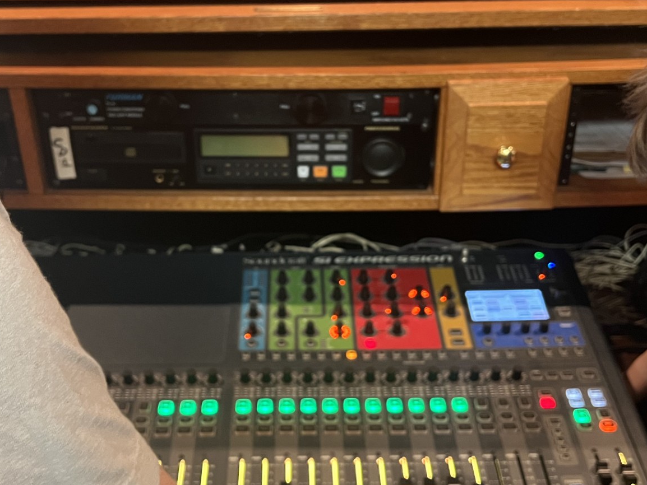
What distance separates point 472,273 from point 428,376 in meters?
0.21

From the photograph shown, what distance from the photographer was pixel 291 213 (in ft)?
4.28

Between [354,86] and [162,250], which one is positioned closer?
[354,86]

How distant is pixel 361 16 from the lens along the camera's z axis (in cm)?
88

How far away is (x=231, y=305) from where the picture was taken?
101 cm

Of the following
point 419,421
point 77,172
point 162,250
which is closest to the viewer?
point 419,421

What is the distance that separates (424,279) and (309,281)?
15cm

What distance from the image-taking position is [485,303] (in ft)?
3.29

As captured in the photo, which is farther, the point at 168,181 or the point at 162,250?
the point at 162,250

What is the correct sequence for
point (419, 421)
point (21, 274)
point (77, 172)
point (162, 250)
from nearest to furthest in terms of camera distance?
point (21, 274) < point (419, 421) < point (77, 172) < point (162, 250)

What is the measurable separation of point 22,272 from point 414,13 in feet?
2.02

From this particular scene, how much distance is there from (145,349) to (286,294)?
196 millimetres

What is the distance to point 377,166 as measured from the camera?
3.22ft

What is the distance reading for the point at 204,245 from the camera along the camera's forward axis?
131 cm

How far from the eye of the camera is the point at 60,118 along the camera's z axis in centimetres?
96

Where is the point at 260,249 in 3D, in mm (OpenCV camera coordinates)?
(-106, 12, 1302)

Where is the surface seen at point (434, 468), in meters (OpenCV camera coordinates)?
(0.11, 0.23, 0.80)

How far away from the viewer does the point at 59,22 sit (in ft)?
2.90

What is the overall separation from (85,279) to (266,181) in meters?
0.28

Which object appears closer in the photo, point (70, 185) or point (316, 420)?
point (316, 420)

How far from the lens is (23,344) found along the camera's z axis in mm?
384

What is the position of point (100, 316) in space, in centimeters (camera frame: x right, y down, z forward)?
(-29, 9, 99)

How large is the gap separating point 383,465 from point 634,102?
45cm
